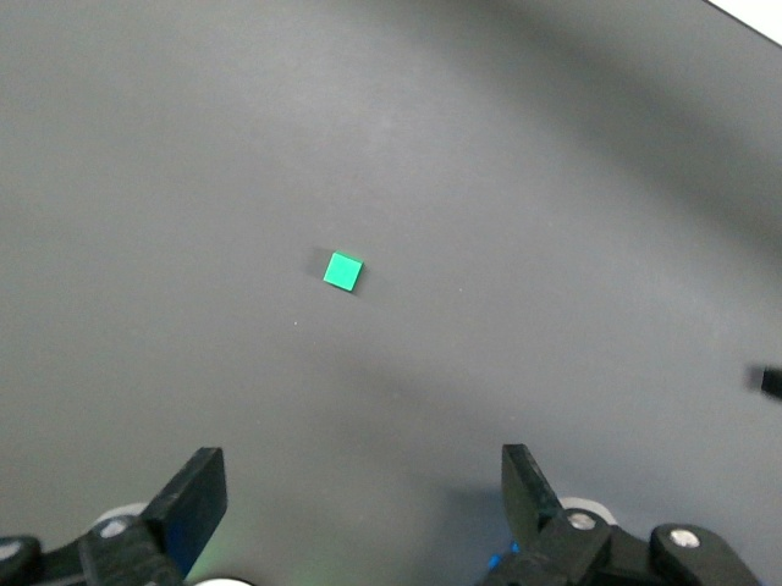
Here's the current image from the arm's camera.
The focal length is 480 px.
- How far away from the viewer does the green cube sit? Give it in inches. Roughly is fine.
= 23
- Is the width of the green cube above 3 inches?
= no
